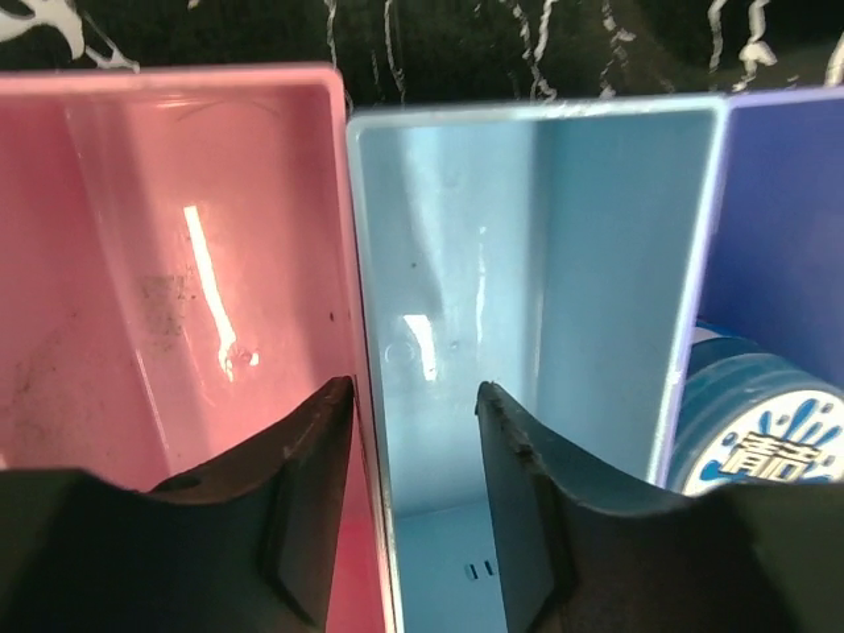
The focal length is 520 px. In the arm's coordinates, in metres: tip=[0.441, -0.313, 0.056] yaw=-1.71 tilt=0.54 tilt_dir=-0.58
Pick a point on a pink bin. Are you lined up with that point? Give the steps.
Pink bin: pixel (180, 302)
Spot straight below the gripper: (393, 338)
Gap right in the image ≈ -0.067 m
Gap up in the image ≈ 0.018 m
Image right, in the arm's axes = (cos(yaw), sin(yaw)) = (cos(-1.71), sin(-1.71)) = (-0.139, -0.990)
Image up, in the arm's axes = (-sin(yaw), cos(yaw)) = (0.990, -0.139)
Move = gap right * image right + gap up * image up = -0.067 * (-0.139, -0.990) + 0.018 * (0.990, -0.139) = (0.027, 0.064) m
Goal = tip + move = (0.441, -0.313) + (0.027, 0.064) = (0.468, -0.249) m
Length of the move = sqrt(0.027^2 + 0.064^2) = 0.069 m
Lined up (within 0.02 m)? 0.069 >= 0.02, so no
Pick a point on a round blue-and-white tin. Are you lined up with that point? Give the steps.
Round blue-and-white tin: pixel (760, 421)
Spot straight below the gripper: (393, 338)
Gap right in the image ≈ 0.087 m
Gap up in the image ≈ -0.002 m
Image right, in the arm's axes = (cos(yaw), sin(yaw)) = (cos(-1.71), sin(-1.71)) = (-0.139, -0.990)
Image up, in the arm's axes = (-sin(yaw), cos(yaw)) = (0.990, -0.139)
Move = gap right * image right + gap up * image up = 0.087 * (-0.139, -0.990) + (-0.002) * (0.990, -0.139) = (-0.014, -0.086) m
Goal = tip + move = (0.441, -0.313) + (-0.014, -0.086) = (0.427, -0.399) m
Length of the move = sqrt((-0.014)^2 + (-0.086)^2) = 0.087 m
Lined up (within 0.02 m)? 0.087 >= 0.02, so no
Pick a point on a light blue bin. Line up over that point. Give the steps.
Light blue bin: pixel (534, 236)
Spot straight below the gripper: (393, 338)
Gap right in the image ≈ 0.050 m
Gap up in the image ≈ 0.034 m
Image right, in the arm's axes = (cos(yaw), sin(yaw)) = (cos(-1.71), sin(-1.71)) = (-0.139, -0.990)
Image up, in the arm's axes = (-sin(yaw), cos(yaw)) = (0.990, -0.139)
Move = gap right * image right + gap up * image up = 0.050 * (-0.139, -0.990) + 0.034 * (0.990, -0.139) = (0.027, -0.054) m
Goal = tip + move = (0.441, -0.313) + (0.027, -0.054) = (0.468, -0.367) m
Length of the move = sqrt(0.027^2 + (-0.054)^2) = 0.060 m
Lined up before the move (within 0.02 m)? 0.060 >= 0.02, so no
